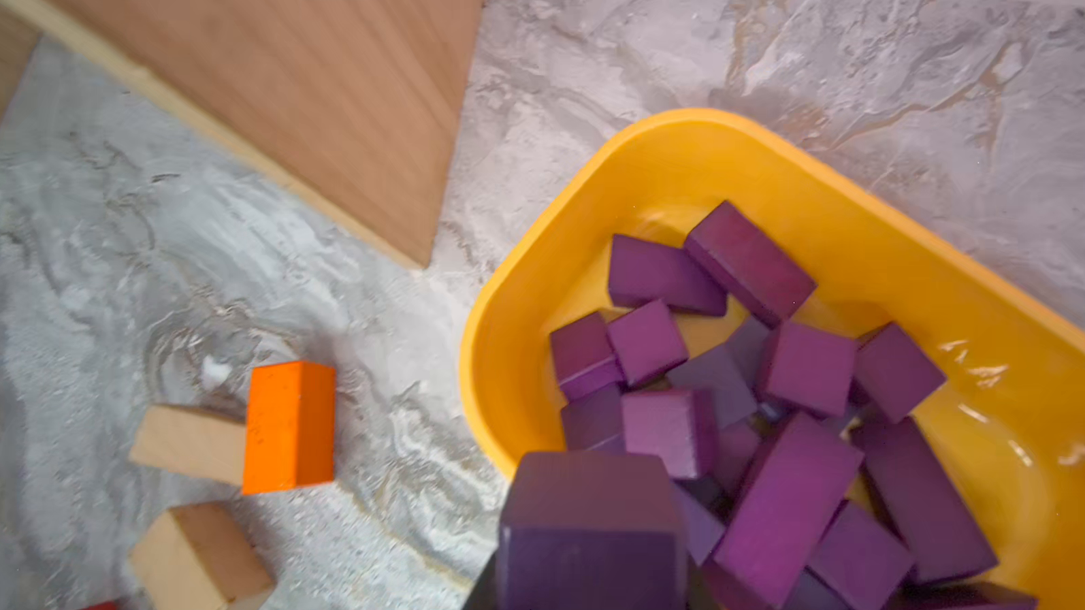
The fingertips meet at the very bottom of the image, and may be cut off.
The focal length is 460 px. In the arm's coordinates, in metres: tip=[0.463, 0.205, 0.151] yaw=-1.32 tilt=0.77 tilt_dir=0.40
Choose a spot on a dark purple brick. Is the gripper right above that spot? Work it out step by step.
Dark purple brick: pixel (588, 547)
Spot straight below the gripper: (584, 574)
Gap right in the image ≈ 0.004 m
Gap up in the image ≈ 0.008 m
Image right, in the arm's axes = (cos(yaw), sin(yaw)) = (cos(-1.32), sin(-1.32)) = (0.248, -0.969)
Image up, in the arm's axes = (-sin(yaw), cos(yaw)) = (0.969, 0.248)
Move = gap right * image right + gap up * image up = 0.004 * (0.248, -0.969) + 0.008 * (0.969, 0.248) = (0.009, -0.002) m
New position = tip + move = (0.463, 0.205) + (0.009, -0.002) = (0.472, 0.203) m
Distance to move = sqrt(0.009^2 + (-0.002)^2) = 0.009 m
Lined up (within 0.02 m)? 0.009 < 0.02, so yes
